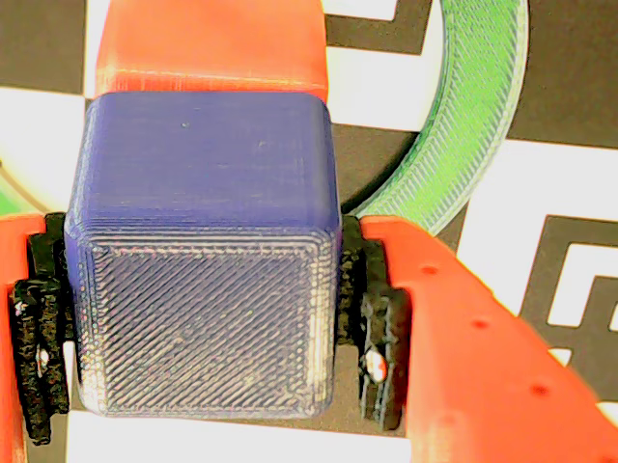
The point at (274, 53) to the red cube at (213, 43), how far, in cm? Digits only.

0.7

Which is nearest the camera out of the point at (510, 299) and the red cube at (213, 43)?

red cube at (213, 43)

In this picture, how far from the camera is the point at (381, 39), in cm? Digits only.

7.6

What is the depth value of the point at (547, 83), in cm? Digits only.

7.9

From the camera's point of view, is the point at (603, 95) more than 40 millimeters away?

yes

